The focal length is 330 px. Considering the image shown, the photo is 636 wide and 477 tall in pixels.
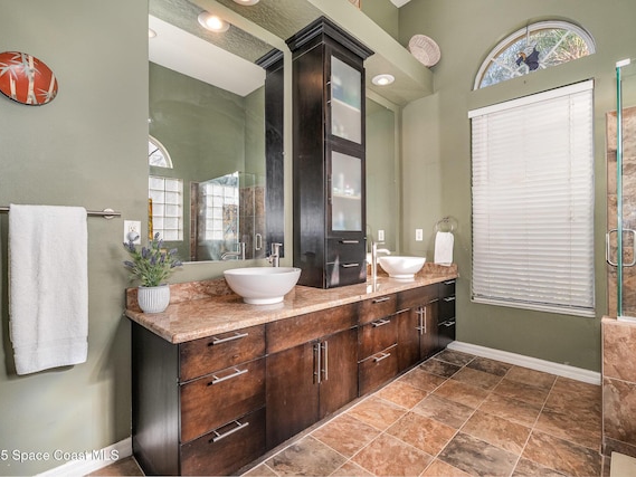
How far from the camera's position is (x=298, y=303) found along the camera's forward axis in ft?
6.01

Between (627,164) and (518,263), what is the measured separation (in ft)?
3.80

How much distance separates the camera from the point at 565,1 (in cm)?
254

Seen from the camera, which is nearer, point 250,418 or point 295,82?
point 250,418

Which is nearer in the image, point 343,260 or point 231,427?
point 231,427

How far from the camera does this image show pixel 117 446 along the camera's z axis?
1674 mm

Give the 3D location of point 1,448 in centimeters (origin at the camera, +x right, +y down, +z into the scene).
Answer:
(-133, 88, 140)

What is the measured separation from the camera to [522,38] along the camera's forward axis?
9.26 ft

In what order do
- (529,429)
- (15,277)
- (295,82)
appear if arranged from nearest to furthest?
(15,277), (529,429), (295,82)

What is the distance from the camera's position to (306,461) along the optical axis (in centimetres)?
162

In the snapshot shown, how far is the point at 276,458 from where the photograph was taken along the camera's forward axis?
1.65 m

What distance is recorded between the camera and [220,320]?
149cm

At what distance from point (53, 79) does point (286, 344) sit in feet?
5.41

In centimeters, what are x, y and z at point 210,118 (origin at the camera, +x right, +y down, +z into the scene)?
(-68, -76, 209)

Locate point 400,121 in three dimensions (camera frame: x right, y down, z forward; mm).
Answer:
(905, -1281, 3539)

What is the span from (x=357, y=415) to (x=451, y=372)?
1025 millimetres

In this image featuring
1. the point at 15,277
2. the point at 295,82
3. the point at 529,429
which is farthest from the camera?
the point at 295,82

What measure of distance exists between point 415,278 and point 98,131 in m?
2.48

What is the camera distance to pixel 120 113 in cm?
169

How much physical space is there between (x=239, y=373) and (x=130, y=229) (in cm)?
94

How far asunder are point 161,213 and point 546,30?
3.35 meters

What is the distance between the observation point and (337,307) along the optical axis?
1937 millimetres

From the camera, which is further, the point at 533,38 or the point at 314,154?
the point at 533,38
